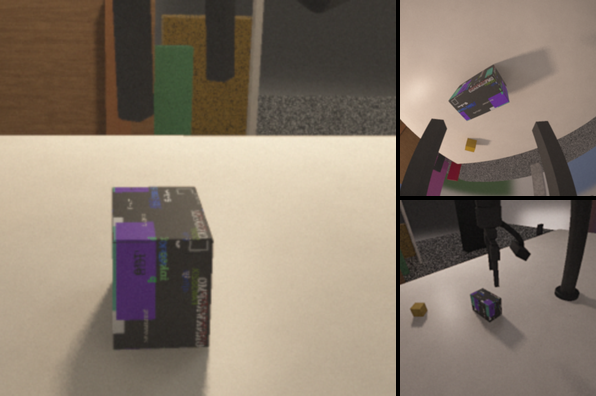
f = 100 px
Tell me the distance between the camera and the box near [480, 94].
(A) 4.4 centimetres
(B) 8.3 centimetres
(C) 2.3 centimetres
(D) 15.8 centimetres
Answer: D
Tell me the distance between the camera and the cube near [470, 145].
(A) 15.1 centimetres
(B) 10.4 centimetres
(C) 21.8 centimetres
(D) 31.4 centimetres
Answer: D
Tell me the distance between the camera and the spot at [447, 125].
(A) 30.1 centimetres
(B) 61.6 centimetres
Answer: A
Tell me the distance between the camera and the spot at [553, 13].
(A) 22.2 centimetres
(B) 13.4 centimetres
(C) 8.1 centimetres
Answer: B
